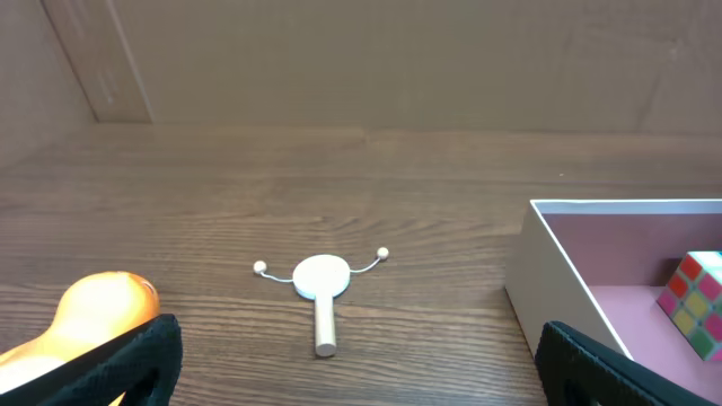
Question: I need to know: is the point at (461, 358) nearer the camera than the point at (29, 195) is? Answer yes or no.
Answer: Yes.

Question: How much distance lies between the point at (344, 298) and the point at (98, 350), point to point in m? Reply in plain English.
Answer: Straight line: 0.248 m.

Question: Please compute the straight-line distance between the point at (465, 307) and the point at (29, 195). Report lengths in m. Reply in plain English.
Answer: 0.532 m or so.

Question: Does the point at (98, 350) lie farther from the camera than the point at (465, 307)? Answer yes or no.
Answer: No.

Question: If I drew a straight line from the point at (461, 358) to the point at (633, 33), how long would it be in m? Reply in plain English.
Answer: About 0.517 m apart.

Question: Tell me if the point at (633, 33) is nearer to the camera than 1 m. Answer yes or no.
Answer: Yes.

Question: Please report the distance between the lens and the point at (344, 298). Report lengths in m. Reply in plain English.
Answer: Roughly 0.312 m.

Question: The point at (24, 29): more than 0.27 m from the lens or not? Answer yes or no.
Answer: Yes.

